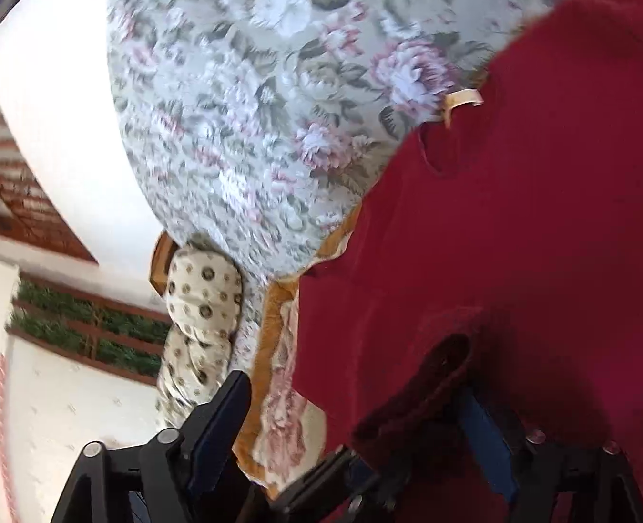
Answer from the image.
[INFO] camera depth of point (179, 210): 70.9 centimeters
[INFO] more remote of point (517, 433) and point (506, 196): point (506, 196)
[INFO] point (569, 273) z-depth: 8.1 centimeters
[INFO] point (443, 305) distance to camera: 15.6 centimeters
[INFO] depth separation point (573, 127) to point (201, 128): 35.0 centimeters
